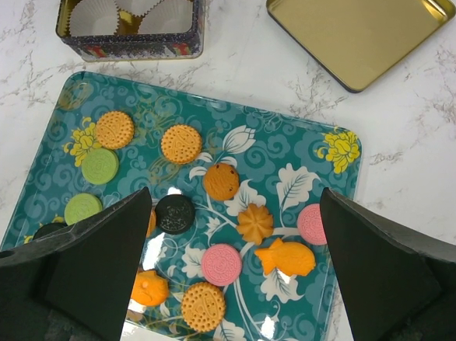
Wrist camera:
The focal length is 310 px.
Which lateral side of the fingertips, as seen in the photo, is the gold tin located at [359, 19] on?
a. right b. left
a
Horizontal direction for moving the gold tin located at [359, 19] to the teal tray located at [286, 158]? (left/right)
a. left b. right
a
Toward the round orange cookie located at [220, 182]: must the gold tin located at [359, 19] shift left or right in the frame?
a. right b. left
b
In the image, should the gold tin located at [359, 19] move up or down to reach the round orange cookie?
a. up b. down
b
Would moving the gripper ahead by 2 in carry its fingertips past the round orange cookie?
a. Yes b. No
b
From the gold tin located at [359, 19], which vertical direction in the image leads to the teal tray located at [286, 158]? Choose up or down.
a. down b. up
a
